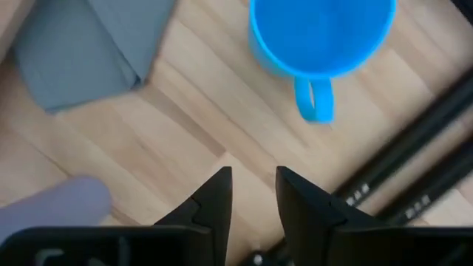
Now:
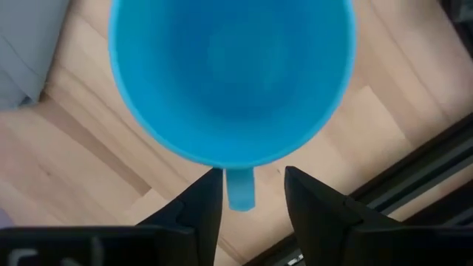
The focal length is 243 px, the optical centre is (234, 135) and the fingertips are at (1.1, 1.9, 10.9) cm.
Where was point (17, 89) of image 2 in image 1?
[132, 71]
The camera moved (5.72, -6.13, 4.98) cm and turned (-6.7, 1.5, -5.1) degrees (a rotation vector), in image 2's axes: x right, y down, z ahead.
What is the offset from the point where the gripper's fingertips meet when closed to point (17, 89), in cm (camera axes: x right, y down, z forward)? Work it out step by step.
Same point in image 1: (132, 71)
Lens distortion: small
Corrected for the turn = (132, 71) rotated by (6.7, -1.5, 5.1) degrees = (128, 29)
Parallax in x = 128 − 17 = 111 px
Pixels from centre = 128 − 234 = -106 px
Depth = (focal length × move right − pixels from centre × move ahead) ÷ parallax = (243 × 5.72 − (-106) × 4.98) ÷ 111 = (1389.96 − (-527.88)) ÷ 111 = 1917.84 ÷ 111 = 17.3 cm
Right of the camera ≈ -15.7 cm
Down from the camera ≈ -3.3 cm
From the fingertips = (right, down, depth) − fingertips = (-15.7, -3.3, 17.3) − (1.1, 1.9, 10.9) = (-16.8, -5.2, 6.4) cm
Between the fingers? no
